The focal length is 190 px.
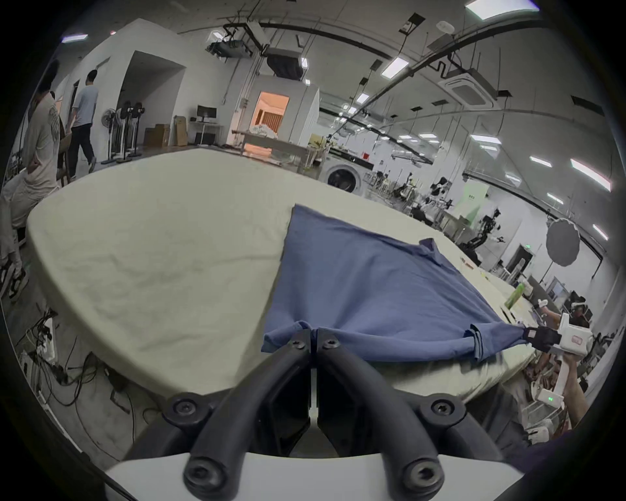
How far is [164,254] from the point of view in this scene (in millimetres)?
222

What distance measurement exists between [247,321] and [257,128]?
242.9cm

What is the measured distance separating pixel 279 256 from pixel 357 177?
210.3 centimetres

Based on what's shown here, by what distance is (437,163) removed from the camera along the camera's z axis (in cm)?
583.2

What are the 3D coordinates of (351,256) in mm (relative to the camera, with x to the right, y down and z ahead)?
(84, 13, 401)

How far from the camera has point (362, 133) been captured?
7.26 m

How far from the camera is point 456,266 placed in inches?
27.19

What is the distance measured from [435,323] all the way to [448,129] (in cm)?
881.0

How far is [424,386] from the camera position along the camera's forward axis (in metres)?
0.19

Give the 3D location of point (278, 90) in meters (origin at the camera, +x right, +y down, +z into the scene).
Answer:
(-1.273, -5.846, 4.993)

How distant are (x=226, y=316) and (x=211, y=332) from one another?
1.08 inches

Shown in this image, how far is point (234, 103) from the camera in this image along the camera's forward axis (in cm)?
460.4

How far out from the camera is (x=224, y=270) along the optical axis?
25.1cm

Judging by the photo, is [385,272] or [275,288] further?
[385,272]

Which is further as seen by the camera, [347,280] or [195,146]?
[195,146]

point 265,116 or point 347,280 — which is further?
point 265,116

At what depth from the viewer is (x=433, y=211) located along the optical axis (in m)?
4.63

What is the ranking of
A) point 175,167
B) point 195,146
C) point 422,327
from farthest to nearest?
point 195,146
point 175,167
point 422,327

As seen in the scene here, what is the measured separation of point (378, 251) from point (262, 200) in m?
0.35

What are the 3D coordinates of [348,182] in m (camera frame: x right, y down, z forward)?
(0.440, -0.867, 2.206)

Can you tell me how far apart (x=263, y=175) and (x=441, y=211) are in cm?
561.0

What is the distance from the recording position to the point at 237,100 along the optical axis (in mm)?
4560

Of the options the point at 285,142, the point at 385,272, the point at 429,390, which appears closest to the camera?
the point at 429,390
